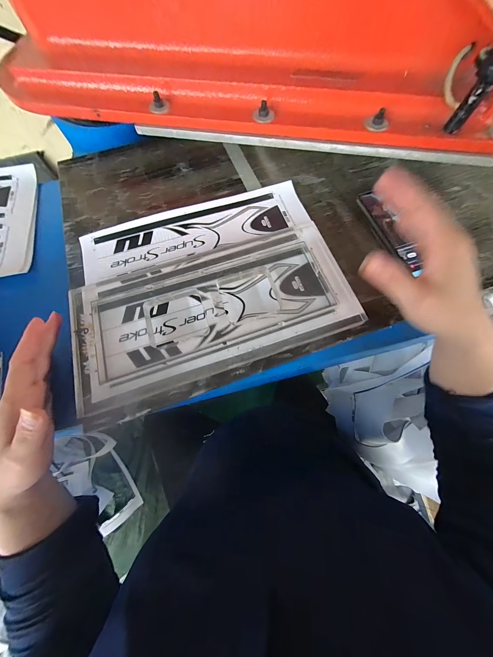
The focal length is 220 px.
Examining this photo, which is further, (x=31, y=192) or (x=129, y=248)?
(x=31, y=192)

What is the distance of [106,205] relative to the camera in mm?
342

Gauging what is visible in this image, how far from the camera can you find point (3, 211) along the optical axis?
0.364 metres

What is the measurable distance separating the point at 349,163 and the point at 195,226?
0.276 m

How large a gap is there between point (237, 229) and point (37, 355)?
28.3cm

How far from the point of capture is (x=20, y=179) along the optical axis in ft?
1.269

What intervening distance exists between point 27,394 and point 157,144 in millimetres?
430

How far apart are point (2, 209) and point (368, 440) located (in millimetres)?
775

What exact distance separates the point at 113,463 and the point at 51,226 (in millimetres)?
639

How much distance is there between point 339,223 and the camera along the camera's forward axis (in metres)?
0.318

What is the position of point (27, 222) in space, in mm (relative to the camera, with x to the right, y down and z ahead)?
(-358, -174, 357)

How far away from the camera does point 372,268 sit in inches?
7.47

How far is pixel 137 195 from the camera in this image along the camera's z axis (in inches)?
13.73

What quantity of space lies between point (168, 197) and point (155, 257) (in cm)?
11.3

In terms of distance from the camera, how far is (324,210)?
0.326 m

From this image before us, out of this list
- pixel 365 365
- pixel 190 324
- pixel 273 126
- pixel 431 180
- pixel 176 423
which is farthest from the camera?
pixel 176 423

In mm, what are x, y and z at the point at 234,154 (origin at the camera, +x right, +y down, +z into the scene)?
(-21, -298, 373)

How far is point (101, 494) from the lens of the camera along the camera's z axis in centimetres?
59.2

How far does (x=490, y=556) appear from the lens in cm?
22.1

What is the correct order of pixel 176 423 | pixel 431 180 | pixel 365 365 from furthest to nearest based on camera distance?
pixel 176 423
pixel 365 365
pixel 431 180

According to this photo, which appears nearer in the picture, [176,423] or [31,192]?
[31,192]

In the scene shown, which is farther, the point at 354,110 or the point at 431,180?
the point at 431,180

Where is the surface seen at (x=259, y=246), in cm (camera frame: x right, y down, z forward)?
(1.7, -11.0, 29.3)
